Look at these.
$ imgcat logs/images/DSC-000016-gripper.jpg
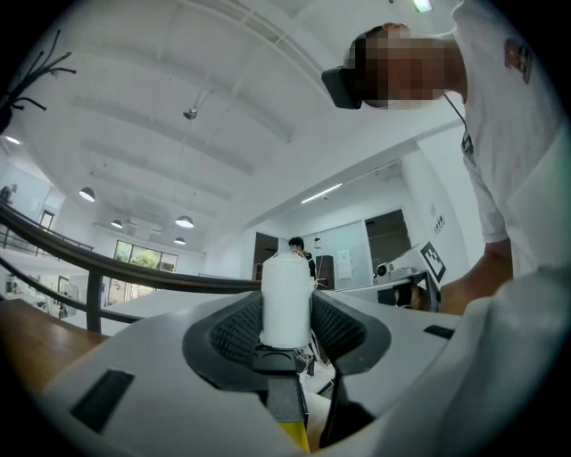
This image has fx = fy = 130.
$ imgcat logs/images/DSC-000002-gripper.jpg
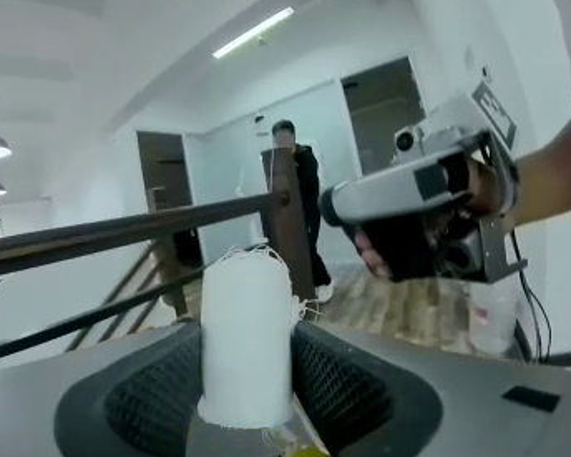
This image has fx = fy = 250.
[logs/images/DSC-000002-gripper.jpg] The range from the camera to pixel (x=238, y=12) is 1.55 m.
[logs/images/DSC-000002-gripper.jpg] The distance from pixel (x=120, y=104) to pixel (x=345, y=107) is 3.16 m.
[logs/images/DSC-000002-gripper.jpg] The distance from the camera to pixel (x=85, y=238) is 0.49 m.
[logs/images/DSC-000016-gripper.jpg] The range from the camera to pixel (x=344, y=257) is 3.69 m.
